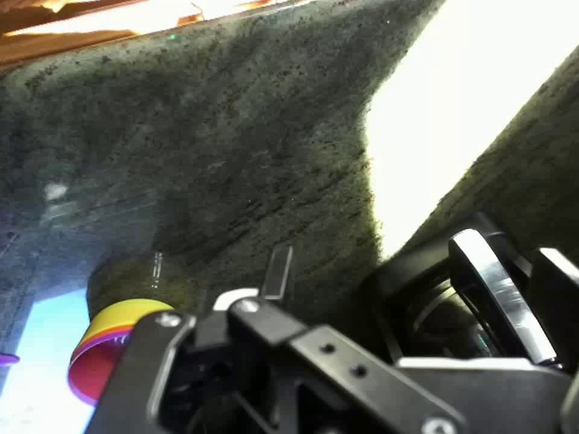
Of the two, point 160,320 and point 481,310, which is closest to the camera? Return JSON.
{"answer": "point 160,320"}
Say which is nearer to the lens: point 544,196 or point 549,258. Return JSON.
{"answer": "point 549,258"}
From the camera's viewpoint, is point 134,409 closer in than point 449,184? Return JSON.
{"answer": true}
